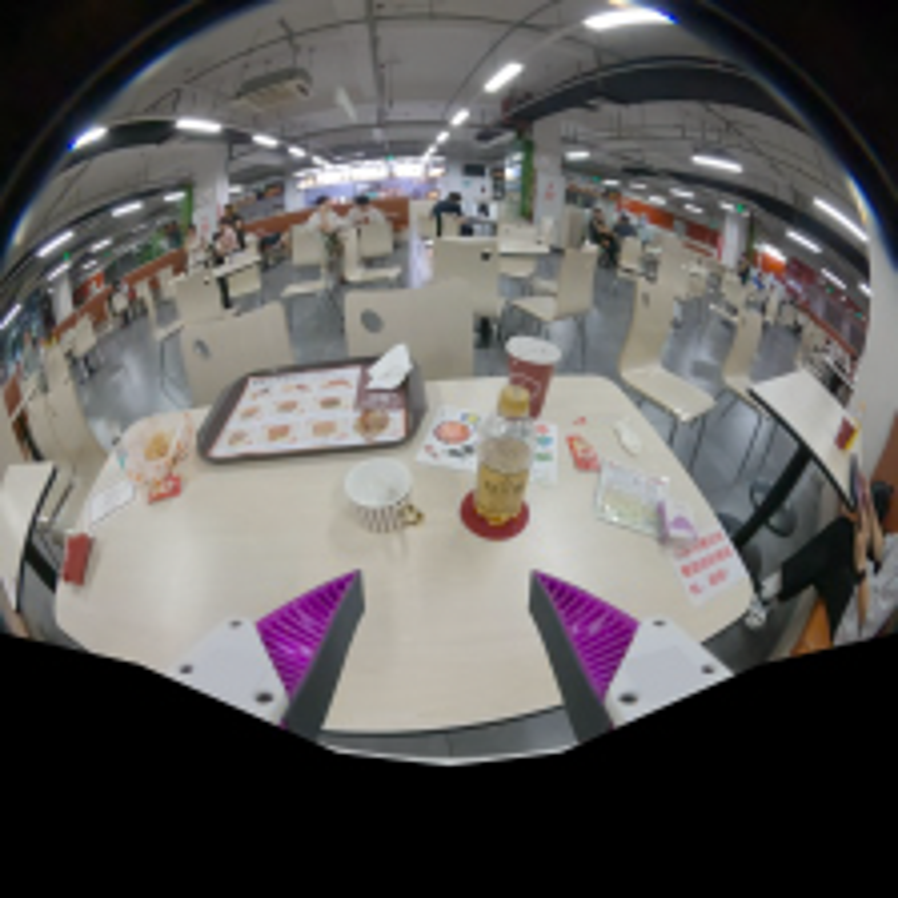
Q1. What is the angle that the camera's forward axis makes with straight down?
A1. Approximately 48°

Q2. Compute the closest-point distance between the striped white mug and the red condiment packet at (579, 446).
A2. Approximately 25.7 cm

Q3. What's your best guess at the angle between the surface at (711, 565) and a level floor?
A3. Approximately 1°

